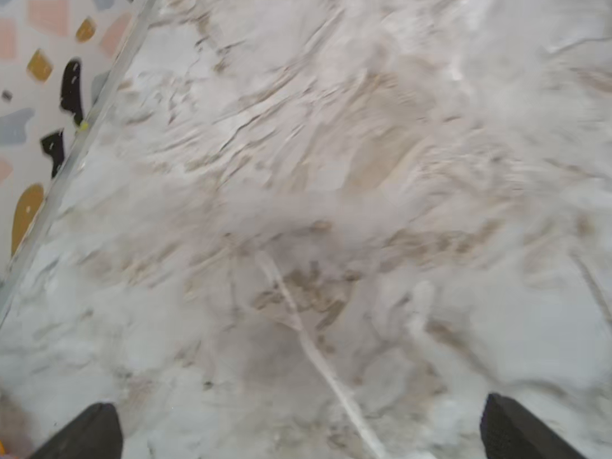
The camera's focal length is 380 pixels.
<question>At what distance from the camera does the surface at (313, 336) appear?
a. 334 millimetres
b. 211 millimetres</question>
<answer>b</answer>
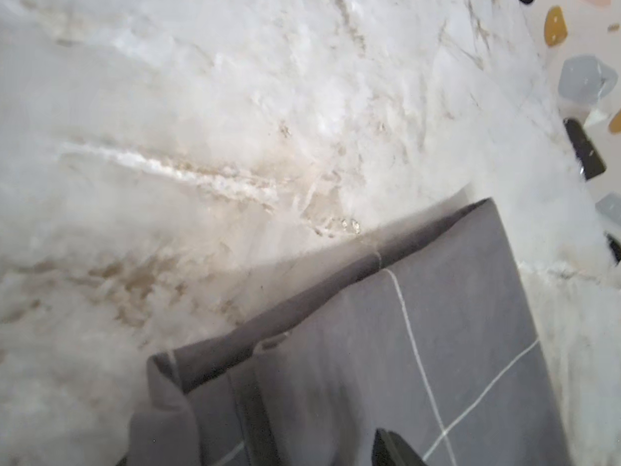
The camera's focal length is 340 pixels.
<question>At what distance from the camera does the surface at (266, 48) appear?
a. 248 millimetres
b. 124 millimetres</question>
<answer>b</answer>
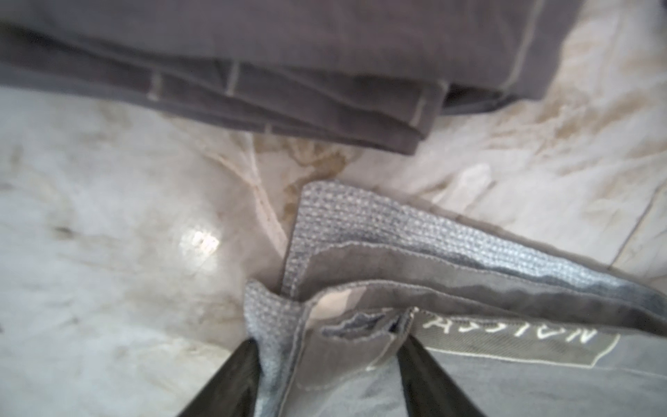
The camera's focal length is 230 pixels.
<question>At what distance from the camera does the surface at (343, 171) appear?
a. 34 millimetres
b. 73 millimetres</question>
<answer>b</answer>
